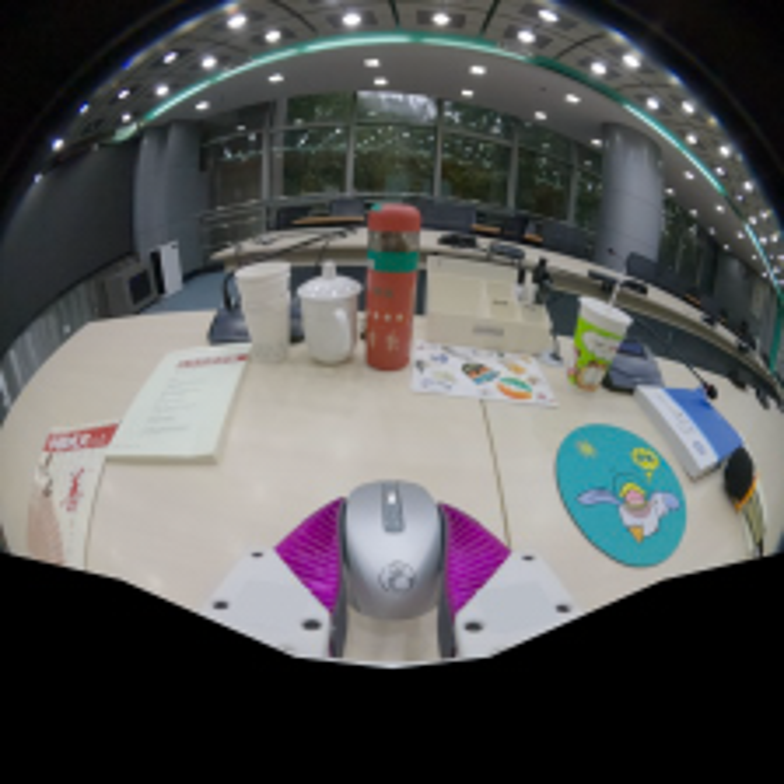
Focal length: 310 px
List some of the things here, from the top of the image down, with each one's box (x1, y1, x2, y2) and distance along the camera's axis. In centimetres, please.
1. red bottle: [364, 203, 420, 371], 32.6 cm
2. beige storage box: [427, 256, 553, 354], 51.0 cm
3. white ceramic mug: [298, 262, 360, 364], 37.1 cm
4. clear plastic cup: [242, 294, 290, 364], 39.8 cm
5. clear plastic cup: [567, 298, 634, 392], 34.1 cm
6. sticker sheet: [413, 340, 556, 406], 44.0 cm
7. white notepad: [108, 343, 252, 458], 32.2 cm
8. round teal mouse pad: [556, 424, 686, 567], 24.8 cm

